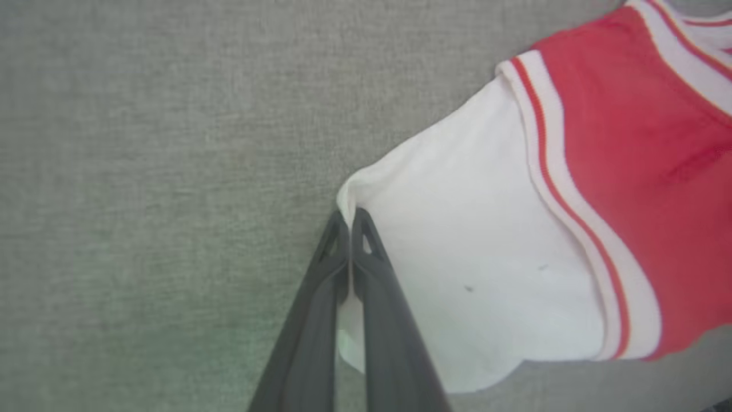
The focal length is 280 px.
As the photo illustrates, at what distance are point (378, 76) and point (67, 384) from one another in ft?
0.517

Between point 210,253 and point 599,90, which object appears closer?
point 210,253

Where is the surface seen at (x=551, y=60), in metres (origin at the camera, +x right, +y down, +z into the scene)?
(0.081, -0.059, 0.118)

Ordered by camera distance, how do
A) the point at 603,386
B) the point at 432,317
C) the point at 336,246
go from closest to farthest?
the point at 336,246
the point at 432,317
the point at 603,386

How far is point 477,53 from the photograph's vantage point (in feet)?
0.375

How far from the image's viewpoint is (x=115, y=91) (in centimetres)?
9.4

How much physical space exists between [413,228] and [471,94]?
59 mm

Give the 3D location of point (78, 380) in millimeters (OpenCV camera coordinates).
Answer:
(-100, 64, 90)

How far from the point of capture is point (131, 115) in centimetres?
9.4

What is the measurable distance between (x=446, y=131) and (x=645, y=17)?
0.400ft

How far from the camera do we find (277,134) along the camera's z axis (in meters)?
0.101

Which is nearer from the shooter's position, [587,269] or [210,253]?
[210,253]

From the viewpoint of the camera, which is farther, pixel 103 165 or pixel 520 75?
pixel 520 75

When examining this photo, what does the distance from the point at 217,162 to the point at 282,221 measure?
31mm

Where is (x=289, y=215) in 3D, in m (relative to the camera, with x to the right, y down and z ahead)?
(-0.027, 0.007, 0.101)

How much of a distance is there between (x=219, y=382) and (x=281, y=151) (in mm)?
87

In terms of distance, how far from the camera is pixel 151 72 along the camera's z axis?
9.6 centimetres

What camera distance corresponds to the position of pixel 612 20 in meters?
0.126

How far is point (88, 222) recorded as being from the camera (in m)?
0.091

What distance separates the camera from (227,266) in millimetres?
98

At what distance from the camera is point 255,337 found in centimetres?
10.0

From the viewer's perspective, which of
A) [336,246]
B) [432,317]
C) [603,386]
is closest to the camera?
[336,246]
